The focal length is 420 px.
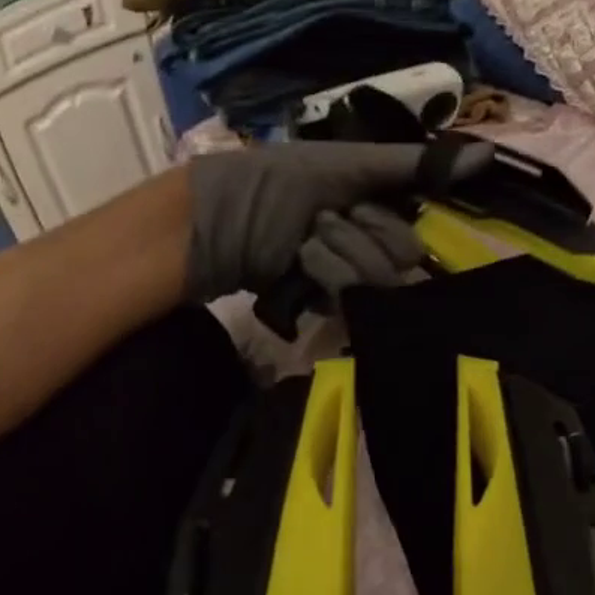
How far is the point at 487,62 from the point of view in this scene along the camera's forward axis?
3.044 feet

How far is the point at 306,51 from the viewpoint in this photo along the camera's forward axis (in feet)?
2.25

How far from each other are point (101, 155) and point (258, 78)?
1032 millimetres

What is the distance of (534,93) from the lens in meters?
0.83

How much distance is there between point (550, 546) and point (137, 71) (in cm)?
165.4

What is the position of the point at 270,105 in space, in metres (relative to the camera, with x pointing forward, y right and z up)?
(0.752, -0.064, 0.346)

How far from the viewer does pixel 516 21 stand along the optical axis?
83.2 cm

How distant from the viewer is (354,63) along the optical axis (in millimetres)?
708

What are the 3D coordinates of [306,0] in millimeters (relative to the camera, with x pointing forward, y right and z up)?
(643, -19, 502)

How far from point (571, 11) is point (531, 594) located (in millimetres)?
1088

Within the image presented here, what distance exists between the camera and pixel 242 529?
0.235 feet

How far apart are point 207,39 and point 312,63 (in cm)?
18.3

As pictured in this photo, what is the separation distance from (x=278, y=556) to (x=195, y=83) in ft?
2.45

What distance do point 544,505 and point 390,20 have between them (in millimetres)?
802

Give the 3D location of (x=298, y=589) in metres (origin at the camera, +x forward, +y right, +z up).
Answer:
(0.059, -0.003, -0.047)

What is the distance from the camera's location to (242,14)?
2.115ft

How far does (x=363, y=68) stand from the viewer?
71.6 centimetres

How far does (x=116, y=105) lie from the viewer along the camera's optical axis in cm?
140.6
